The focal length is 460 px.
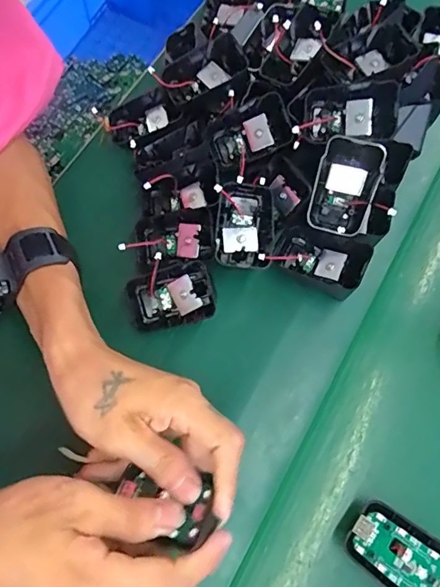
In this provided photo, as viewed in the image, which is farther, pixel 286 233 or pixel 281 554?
pixel 286 233

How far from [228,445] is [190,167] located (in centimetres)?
23.1

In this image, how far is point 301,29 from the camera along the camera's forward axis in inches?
15.49

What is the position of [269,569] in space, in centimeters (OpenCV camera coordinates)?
(3.5, 19.2, 32.0)

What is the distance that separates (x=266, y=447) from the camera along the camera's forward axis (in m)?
0.339

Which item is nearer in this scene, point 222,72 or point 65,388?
point 65,388

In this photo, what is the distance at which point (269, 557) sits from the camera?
323 millimetres

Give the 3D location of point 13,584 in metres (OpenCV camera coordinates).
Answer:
(-0.102, 0.143, 0.227)

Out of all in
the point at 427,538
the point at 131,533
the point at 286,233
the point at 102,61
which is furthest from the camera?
the point at 102,61

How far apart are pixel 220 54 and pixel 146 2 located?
26.94 inches

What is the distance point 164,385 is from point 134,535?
82mm

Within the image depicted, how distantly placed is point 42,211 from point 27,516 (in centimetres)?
20.9

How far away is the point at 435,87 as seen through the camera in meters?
0.410

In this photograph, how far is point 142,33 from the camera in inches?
37.66

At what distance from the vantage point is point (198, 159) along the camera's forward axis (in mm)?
383

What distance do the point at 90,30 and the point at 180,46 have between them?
0.636m

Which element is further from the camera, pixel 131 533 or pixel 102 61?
pixel 102 61

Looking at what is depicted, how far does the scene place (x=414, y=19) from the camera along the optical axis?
432 millimetres

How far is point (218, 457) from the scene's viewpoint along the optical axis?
0.843 ft

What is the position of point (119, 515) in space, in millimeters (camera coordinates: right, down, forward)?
(-55, 122, 253)

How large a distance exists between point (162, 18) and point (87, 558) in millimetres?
981

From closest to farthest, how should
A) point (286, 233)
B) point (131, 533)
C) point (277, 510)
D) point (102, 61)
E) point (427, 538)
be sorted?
1. point (131, 533)
2. point (427, 538)
3. point (277, 510)
4. point (286, 233)
5. point (102, 61)

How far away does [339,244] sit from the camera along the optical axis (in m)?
0.367
